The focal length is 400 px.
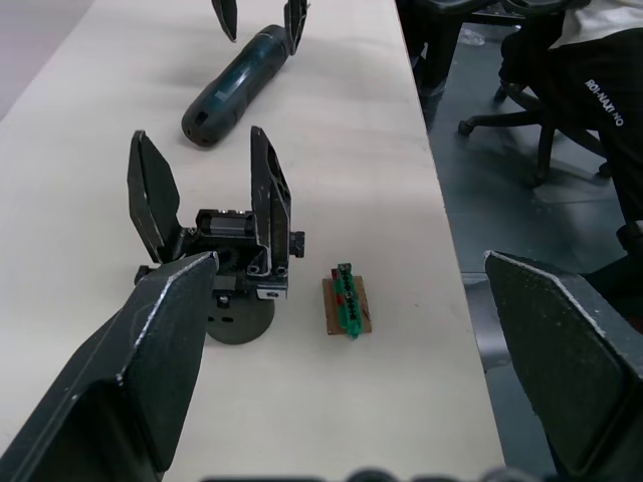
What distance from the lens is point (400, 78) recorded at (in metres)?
0.419

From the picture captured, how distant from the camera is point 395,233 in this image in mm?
292

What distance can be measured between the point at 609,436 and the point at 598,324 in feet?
0.056

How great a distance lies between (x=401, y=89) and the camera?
40.6 cm

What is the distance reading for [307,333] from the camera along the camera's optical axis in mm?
244

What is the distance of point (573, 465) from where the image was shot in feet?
0.222

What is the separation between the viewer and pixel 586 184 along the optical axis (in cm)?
125.7

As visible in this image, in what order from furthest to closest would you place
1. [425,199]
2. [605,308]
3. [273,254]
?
[425,199]
[273,254]
[605,308]

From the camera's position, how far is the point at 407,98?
39.7cm

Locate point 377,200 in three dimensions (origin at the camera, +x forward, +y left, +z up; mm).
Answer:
(313, -46, 30)

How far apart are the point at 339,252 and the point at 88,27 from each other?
41.0cm

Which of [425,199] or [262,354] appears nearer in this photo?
[262,354]

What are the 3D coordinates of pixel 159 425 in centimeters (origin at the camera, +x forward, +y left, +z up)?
(6.5, 2.7, -3.1)

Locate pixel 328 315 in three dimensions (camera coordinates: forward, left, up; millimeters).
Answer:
(250, -5, -49)

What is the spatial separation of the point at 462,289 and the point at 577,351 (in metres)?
0.206

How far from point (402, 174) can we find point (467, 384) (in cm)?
17.4

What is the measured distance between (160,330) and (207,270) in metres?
0.027

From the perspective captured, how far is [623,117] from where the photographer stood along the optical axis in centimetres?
90.6

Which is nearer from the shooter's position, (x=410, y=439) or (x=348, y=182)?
(x=410, y=439)

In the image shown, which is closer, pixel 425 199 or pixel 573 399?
pixel 573 399

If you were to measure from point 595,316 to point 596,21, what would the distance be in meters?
1.225

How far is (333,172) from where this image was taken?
0.330 metres

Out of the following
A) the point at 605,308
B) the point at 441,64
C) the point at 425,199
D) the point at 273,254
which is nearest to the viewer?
the point at 605,308
